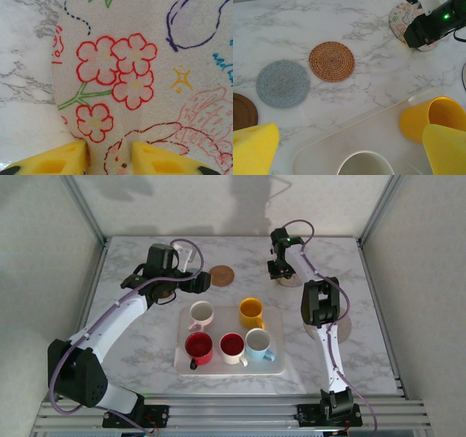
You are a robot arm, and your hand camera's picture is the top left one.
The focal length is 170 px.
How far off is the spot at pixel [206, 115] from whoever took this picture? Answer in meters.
~0.093 m
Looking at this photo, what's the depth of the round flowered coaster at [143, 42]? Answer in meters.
~0.080 m
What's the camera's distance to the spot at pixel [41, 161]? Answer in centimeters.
~6.8 cm
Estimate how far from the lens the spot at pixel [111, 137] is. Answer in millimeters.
~90 mm
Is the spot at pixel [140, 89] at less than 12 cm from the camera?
yes
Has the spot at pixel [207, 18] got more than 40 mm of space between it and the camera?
yes
